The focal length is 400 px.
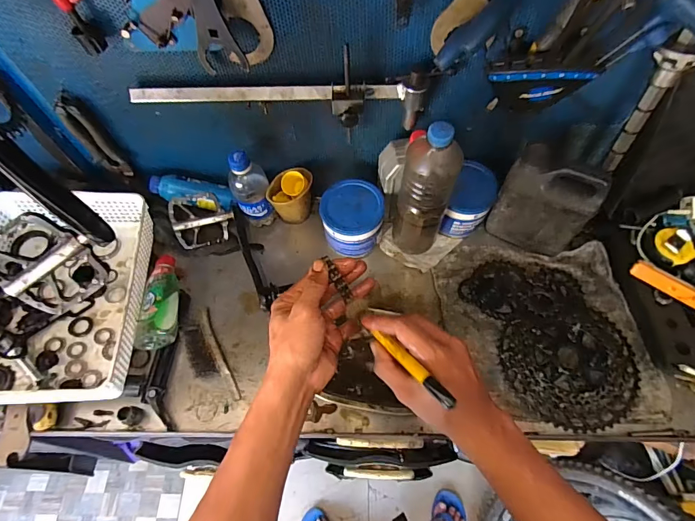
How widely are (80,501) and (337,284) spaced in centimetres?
141.4

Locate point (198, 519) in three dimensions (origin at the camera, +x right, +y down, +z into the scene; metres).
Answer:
(-0.125, 0.218, 0.338)

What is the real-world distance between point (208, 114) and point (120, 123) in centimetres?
14.1

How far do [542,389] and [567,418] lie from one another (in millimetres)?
47

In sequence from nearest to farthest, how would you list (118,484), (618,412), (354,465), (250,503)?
(250,503), (618,412), (354,465), (118,484)

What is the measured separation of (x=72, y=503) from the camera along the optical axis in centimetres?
128.9

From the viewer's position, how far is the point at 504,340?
618 mm

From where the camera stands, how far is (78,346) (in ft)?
2.034

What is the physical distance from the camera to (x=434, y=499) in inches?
48.17

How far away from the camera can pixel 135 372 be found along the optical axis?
0.638 m

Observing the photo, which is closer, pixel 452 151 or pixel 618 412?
pixel 452 151

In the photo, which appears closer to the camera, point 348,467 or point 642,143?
point 642,143

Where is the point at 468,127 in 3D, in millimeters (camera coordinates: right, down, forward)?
(190, -210, 633)

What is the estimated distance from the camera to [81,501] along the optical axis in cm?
129.4

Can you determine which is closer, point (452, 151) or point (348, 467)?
point (452, 151)

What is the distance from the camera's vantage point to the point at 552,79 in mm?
491

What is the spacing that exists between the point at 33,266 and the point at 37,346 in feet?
0.900

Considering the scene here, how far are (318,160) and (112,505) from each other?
1.320m

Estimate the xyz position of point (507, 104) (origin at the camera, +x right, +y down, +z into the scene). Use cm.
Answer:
(22.9, -22.3, 57.5)

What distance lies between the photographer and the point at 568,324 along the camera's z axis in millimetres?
615

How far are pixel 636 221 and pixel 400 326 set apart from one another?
19.28 inches

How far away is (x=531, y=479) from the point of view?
34.5 cm

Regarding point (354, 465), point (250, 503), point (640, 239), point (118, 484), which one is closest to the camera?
point (250, 503)
